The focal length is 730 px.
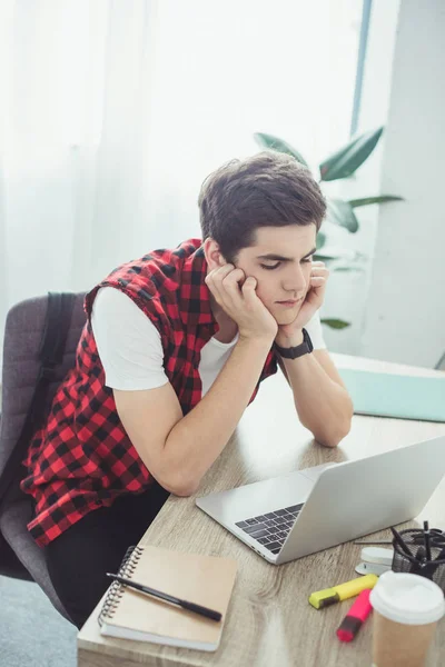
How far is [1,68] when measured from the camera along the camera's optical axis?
91.1 inches

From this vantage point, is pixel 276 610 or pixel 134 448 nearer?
pixel 276 610

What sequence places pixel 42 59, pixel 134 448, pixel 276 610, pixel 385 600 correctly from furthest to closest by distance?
pixel 42 59 → pixel 134 448 → pixel 276 610 → pixel 385 600

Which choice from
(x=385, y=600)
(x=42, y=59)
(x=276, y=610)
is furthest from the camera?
(x=42, y=59)

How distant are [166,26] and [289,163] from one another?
4.57 feet

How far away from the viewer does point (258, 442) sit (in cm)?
132

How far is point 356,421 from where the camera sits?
57.0 inches

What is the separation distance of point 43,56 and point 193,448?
171 cm

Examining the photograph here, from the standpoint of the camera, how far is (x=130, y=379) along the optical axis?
3.75 ft

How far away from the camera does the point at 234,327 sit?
1380 mm

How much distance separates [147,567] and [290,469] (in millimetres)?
420

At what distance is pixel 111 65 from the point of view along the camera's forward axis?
2396 mm

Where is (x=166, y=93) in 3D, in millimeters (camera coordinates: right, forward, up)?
(-191, 2480, 815)

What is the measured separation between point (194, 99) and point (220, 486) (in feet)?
5.60

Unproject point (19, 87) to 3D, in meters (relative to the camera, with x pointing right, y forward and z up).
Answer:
(-0.65, 2.34, 0.79)

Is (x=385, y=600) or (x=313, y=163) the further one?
(x=313, y=163)

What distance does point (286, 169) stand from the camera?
125cm

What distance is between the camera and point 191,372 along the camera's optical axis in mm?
1306

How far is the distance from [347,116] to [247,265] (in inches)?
63.4

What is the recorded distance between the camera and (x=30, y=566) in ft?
4.15

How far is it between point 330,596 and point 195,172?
1.93m

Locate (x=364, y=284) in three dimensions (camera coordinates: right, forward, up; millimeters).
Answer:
(533, 2740, 186)

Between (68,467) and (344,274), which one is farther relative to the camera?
(344,274)
